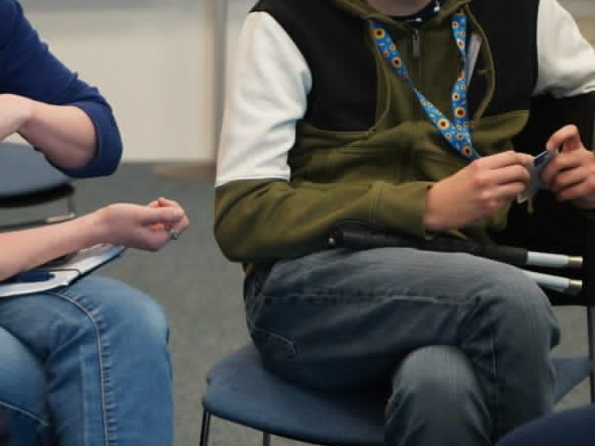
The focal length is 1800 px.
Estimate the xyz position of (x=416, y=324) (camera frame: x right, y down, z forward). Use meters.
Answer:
(0.15, 0.12, 2.23)

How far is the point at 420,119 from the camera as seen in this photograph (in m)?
2.42

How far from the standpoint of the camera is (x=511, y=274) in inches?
88.5

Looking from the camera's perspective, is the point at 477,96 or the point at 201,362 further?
the point at 201,362

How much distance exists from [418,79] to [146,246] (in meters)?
0.43

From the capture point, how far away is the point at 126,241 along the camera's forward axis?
2380 millimetres

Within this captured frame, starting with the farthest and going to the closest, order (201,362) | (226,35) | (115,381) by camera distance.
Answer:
(226,35) > (201,362) > (115,381)

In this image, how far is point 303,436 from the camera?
7.29 ft

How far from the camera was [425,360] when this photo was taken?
86.6 inches

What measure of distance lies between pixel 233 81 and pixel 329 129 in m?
0.14

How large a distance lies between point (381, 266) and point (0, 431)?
51 cm

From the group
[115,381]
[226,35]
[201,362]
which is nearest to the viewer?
[115,381]

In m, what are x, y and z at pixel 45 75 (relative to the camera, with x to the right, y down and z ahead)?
(-0.36, -0.21, 2.58)

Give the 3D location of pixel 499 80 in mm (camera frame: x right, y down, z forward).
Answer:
(276, -196, 2474)

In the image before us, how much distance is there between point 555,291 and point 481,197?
30 centimetres

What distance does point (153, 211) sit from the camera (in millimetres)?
2372

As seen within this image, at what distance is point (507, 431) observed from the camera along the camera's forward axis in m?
2.23

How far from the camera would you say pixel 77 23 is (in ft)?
18.4

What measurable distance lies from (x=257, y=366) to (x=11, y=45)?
1.91 ft

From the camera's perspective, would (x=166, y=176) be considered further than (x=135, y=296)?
Yes

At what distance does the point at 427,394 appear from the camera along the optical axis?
215 centimetres

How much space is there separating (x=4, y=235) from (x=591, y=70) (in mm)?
848
